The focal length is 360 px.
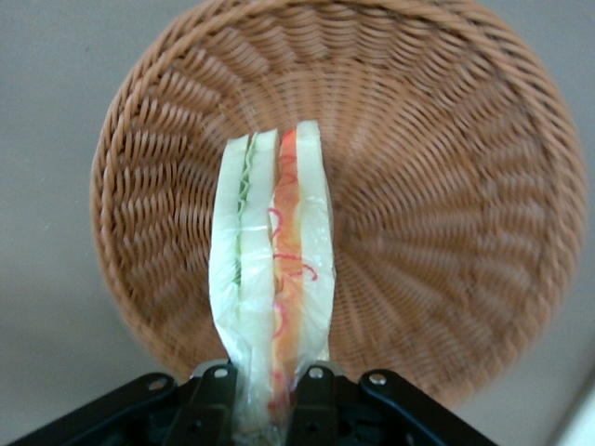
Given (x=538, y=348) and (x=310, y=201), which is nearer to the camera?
(x=310, y=201)

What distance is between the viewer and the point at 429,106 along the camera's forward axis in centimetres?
23.0

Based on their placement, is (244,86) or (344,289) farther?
(344,289)

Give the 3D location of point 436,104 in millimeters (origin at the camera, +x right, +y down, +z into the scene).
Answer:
(87, -79, 228)

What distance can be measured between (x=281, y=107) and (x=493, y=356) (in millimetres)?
214

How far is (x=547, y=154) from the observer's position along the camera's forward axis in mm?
195

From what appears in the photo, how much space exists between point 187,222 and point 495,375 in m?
0.23

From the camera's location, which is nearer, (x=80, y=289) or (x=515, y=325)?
(x=515, y=325)

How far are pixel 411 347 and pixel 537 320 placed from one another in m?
0.09

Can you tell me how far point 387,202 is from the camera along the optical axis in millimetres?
249

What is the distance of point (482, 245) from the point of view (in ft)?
0.82

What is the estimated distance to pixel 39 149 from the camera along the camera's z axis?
267 mm

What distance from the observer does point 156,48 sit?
0.19m

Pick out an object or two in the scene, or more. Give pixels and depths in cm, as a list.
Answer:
- wrapped bread (268, 379): 11.7 cm

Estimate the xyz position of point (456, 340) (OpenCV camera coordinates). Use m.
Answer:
(0.111, 0.080, 0.255)

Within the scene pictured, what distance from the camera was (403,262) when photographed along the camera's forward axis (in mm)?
263

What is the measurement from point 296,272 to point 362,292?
154 mm

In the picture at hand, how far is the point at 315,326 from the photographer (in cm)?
12.7
